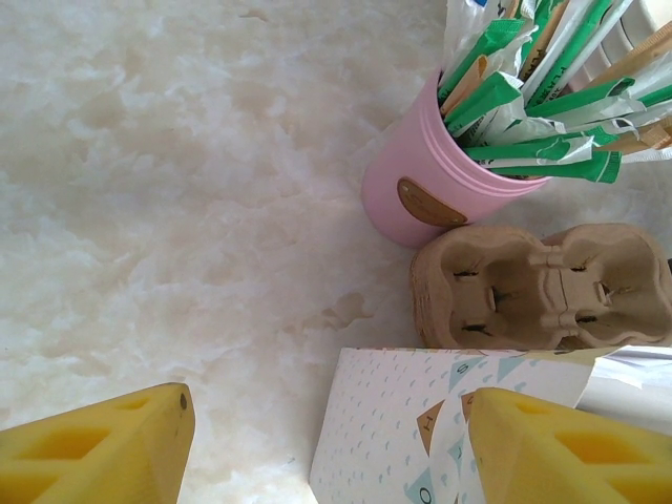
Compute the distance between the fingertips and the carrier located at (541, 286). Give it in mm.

272

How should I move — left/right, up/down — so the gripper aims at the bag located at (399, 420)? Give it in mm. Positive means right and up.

(31, -79)

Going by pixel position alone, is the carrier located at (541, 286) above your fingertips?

yes

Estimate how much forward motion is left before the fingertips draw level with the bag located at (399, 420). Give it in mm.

67

